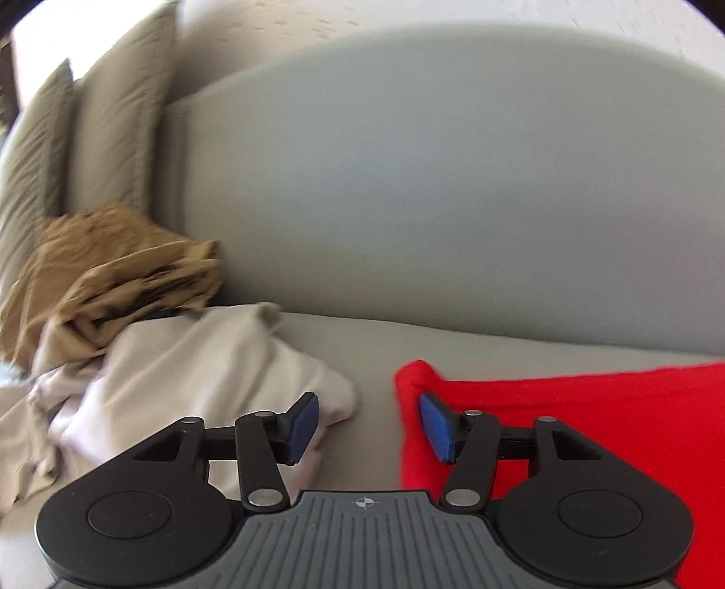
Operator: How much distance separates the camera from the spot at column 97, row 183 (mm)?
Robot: That's 290 mm.
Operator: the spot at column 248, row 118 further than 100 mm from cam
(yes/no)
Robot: Yes.
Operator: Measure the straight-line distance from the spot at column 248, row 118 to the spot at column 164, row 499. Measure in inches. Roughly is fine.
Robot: Straight line: 14 in.
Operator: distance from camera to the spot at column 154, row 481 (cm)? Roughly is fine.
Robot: Roughly 6 cm.
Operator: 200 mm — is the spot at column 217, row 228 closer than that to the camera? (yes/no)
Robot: No.
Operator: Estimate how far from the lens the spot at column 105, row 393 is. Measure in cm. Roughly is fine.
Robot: About 15 cm from the camera.
